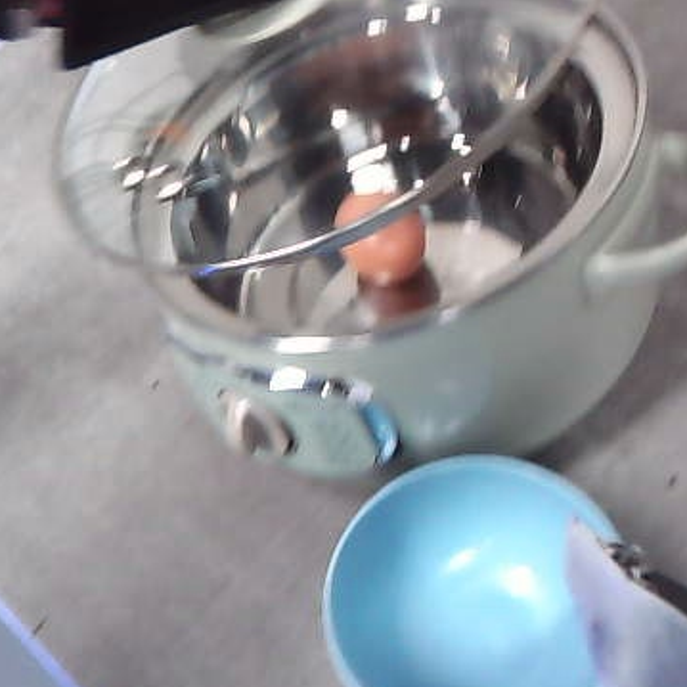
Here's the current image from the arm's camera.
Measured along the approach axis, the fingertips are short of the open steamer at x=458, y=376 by 20.8 centimetres.
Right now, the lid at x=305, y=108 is 37.5 centimetres from the gripper tips.
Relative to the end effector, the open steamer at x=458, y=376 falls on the right.
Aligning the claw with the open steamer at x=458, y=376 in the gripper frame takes 7.1 centimetres to the right and 4.6 centimetres down.
